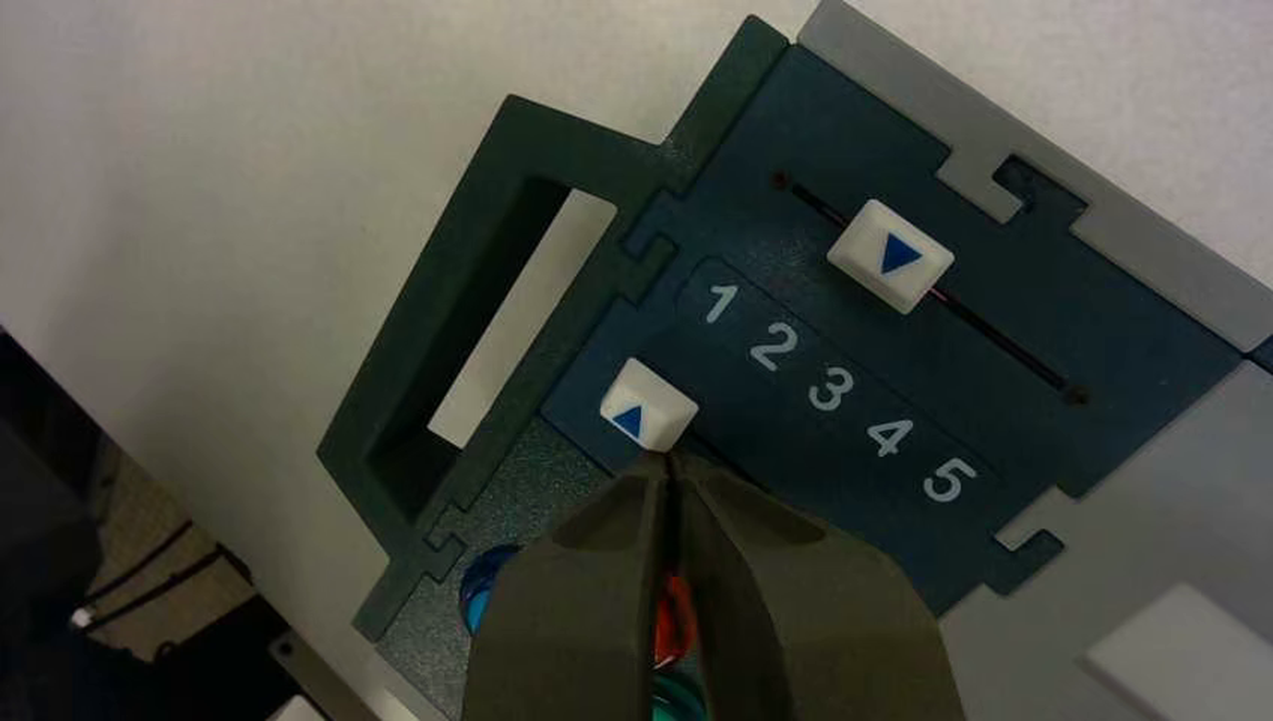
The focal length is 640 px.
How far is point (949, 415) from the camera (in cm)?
12.8
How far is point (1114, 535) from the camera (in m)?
0.124
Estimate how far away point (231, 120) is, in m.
0.276
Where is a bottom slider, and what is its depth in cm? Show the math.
Pixel: (647, 404)
Edges: (613, 383), (683, 435)
Span in pixels = sqrt((683 - 613)^2 + (435 - 383)^2) = 87 px
Actual span ≈ 1.9 cm
Depth = focal length * actual span / span in pixels = 640 * 1.9 / 87 = 14.0 cm
